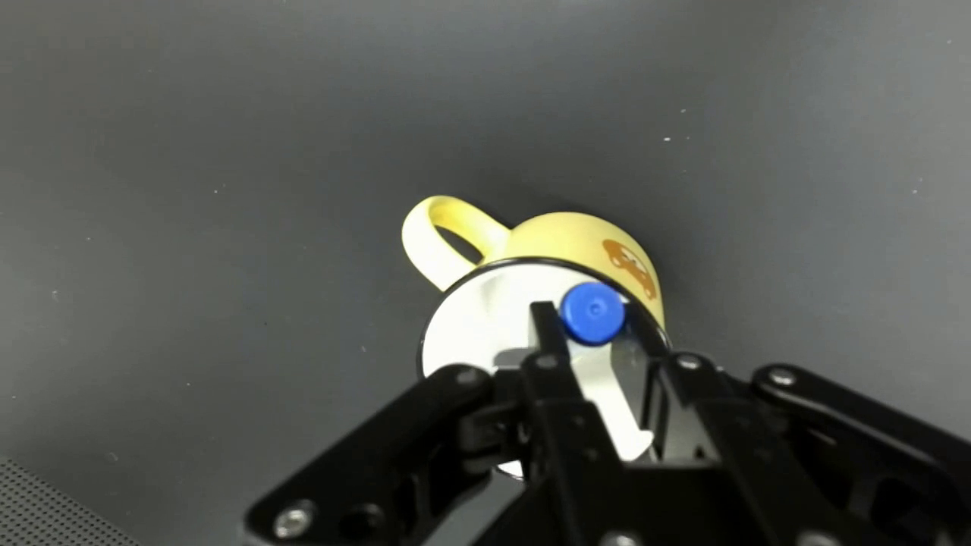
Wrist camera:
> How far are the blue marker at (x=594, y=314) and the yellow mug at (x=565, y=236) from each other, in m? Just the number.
0.064
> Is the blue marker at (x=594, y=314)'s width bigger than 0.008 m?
yes
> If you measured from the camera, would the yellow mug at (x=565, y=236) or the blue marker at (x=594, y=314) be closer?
blue marker
